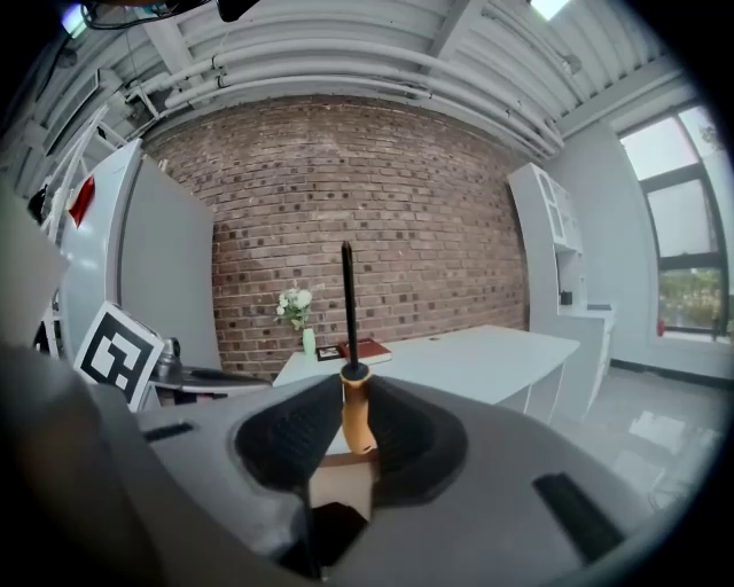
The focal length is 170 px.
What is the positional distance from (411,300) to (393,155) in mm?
917

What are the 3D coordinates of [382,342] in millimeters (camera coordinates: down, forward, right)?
(259, 894, 119)

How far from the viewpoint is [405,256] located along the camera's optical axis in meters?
0.918

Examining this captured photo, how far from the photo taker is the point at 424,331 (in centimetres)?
93.7

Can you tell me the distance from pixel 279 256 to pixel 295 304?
0.894 ft

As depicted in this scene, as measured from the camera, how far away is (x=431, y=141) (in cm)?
97.0

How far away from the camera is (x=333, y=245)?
2.796ft

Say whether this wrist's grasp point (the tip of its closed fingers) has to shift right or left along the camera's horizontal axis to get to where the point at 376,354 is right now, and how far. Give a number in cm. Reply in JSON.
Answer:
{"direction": "right", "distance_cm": 7.1}

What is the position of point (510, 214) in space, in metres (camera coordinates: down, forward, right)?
(-0.646, 1.087, 1.242)

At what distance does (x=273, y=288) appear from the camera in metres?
0.803

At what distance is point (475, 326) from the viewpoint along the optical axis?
1.004 m

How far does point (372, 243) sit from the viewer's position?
886 millimetres

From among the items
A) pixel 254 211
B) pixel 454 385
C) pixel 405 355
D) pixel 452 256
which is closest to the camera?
pixel 454 385

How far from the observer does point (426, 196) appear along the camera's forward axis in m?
0.945

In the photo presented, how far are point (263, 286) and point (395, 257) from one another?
695 millimetres

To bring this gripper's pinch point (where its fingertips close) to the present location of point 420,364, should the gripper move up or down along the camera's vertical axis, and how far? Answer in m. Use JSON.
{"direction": "down", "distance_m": 0.206}

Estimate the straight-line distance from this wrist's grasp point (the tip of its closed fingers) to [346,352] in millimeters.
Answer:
614

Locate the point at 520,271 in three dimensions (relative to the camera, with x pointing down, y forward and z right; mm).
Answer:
(-179, 1093, 1284)

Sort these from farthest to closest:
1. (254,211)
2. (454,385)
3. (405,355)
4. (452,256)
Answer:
(452,256)
(254,211)
(405,355)
(454,385)

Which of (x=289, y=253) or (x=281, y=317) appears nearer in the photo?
(x=281, y=317)

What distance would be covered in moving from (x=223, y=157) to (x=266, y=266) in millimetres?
806

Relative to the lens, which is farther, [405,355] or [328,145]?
[328,145]

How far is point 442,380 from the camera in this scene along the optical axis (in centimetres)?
45.8

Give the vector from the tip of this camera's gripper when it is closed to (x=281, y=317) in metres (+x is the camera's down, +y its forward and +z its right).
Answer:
(0.051, 0.613, -0.337)

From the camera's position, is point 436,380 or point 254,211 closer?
point 436,380

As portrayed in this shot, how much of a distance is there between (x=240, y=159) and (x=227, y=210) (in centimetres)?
34.6

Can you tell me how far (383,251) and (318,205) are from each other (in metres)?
0.422
